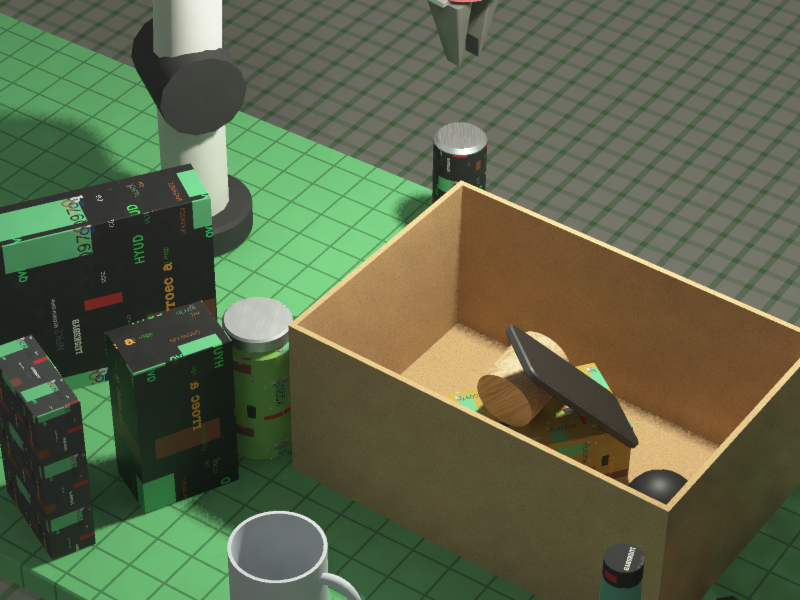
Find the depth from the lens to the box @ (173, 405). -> Roughly 6.5 feet.
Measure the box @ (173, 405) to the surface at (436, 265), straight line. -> That's roughly 1.0 feet.
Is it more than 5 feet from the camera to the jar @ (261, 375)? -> Yes.
